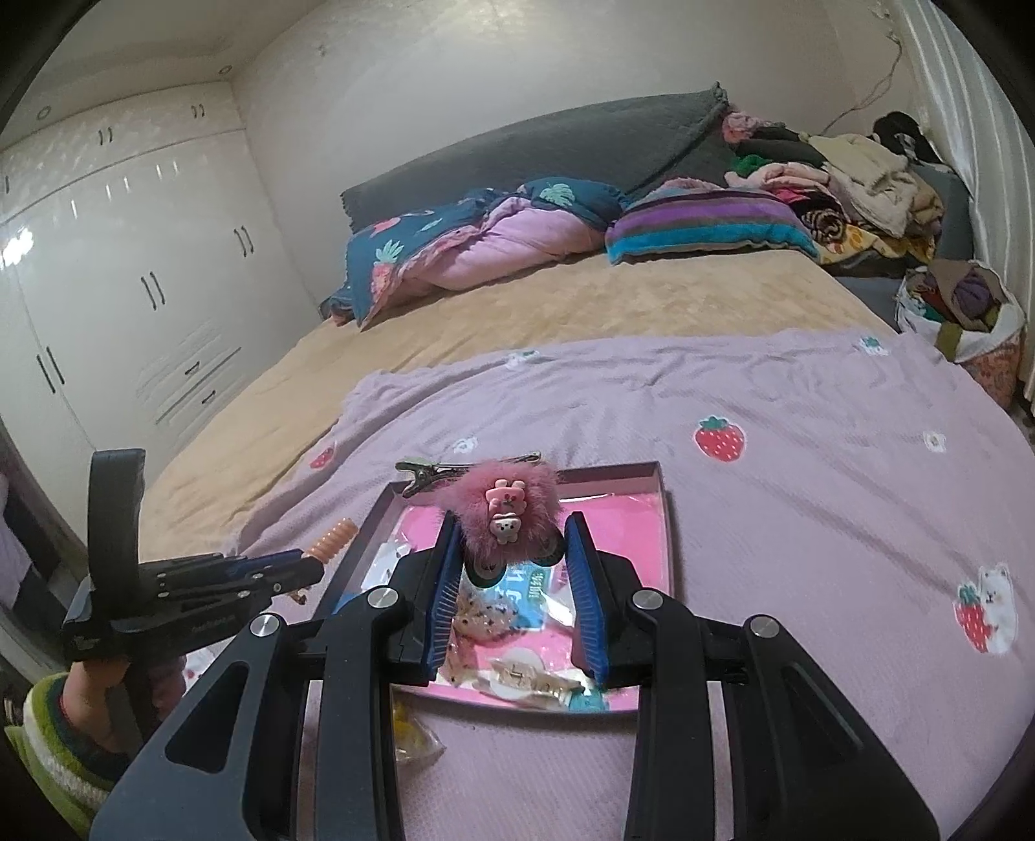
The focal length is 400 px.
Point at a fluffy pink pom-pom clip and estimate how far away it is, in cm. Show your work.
Location: (504, 506)
Endpoints: (487, 461), (521, 561)
Size in the image = sqrt((521 - 487)**2 + (561 - 461)**2) = 106 px
True size ~ 3.2 cm
Distance from the camera = focal length * true size / size in the image = 400 * 3.2 / 106 = 12.1 cm
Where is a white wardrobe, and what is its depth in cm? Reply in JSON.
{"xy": [195, 267], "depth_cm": 170.5}
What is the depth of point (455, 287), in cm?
126.2
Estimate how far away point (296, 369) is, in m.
1.210
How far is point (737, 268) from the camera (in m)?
0.802
